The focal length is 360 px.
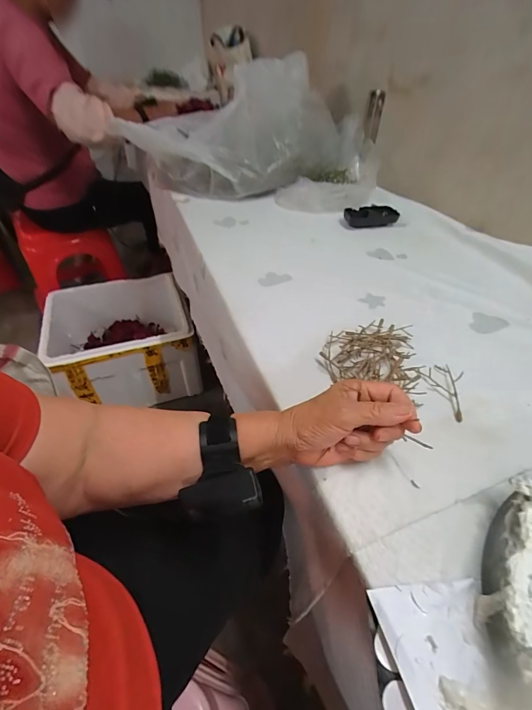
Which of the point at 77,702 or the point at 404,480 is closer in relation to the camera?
the point at 77,702

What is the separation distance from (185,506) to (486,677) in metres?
0.467

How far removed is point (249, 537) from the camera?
23.81 inches

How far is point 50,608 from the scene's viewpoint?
0.197 metres

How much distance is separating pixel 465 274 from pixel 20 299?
1.927 metres

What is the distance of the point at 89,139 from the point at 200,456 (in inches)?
36.13

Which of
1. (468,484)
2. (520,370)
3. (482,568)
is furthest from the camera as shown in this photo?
(520,370)

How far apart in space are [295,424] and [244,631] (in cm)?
75.1

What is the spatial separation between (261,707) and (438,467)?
696mm

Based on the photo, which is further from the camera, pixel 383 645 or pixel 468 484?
pixel 468 484

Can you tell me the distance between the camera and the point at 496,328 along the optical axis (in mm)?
510

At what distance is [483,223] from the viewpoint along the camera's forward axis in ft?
2.419

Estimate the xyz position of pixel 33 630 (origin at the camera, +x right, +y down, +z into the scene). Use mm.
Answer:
(-122, 144, 187)

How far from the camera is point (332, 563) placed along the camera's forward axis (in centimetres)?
34.2

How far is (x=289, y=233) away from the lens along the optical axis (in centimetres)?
71.7

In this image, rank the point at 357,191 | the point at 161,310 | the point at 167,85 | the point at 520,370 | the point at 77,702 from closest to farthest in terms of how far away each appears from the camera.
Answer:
the point at 77,702
the point at 520,370
the point at 357,191
the point at 161,310
the point at 167,85

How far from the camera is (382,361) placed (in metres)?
0.447

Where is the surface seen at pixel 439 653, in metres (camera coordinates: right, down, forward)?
(0.121, 0.208, 0.248)

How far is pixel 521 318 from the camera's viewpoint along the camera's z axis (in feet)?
1.694

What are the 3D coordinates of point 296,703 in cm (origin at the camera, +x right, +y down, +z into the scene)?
(6.0, 69.5, 71.3)

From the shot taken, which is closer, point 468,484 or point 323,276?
point 468,484

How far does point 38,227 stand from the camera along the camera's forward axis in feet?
4.069

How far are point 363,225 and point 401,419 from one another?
1.728 feet
